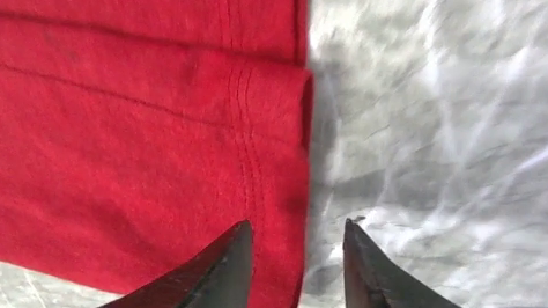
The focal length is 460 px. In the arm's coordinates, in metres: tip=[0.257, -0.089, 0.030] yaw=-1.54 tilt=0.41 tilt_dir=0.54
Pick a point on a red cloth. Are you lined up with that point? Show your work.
Red cloth: at (121, 80)
Where the gripper would land: (308, 203)
Gap right in the picture: about -0.064 m
Gap up in the picture: about 0.042 m
Picture right, in the arm's axes = (cos(yaw), sin(yaw)) = (cos(-1.54), sin(-1.54)) = (0.031, -1.000)
Picture up, in the arm's axes = (-sin(yaw), cos(yaw)) = (1.000, 0.031)
Move = gap right * picture right + gap up * picture up = -0.064 * (0.031, -1.000) + 0.042 * (1.000, 0.031) = (0.040, 0.065) m
Goal = tip + move = (0.257, -0.089) + (0.040, 0.065) = (0.297, -0.024) m
Length of the move = sqrt(0.040^2 + 0.065^2) = 0.076 m
Lined up (within 0.02 m)? 0.076 >= 0.02, so no
